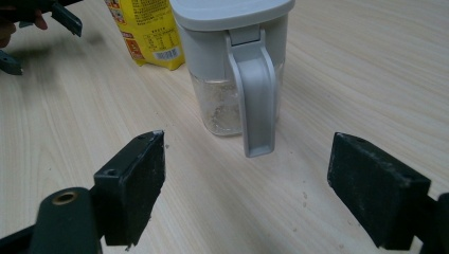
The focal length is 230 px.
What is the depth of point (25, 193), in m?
0.196
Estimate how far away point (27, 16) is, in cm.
31.1
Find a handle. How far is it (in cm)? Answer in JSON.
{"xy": [251, 70], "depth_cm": 13.3}
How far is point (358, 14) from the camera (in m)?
0.321
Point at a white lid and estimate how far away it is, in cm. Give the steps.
Pixel: (201, 15)
Endpoints: (175, 15), (283, 15)
Apparent size = 283 − 175 = 108 px
Actual size ≈ 6.2 cm
Depth = focal length × actual size ÷ apparent size = 230 × 6.2 ÷ 108 = 13.2 cm
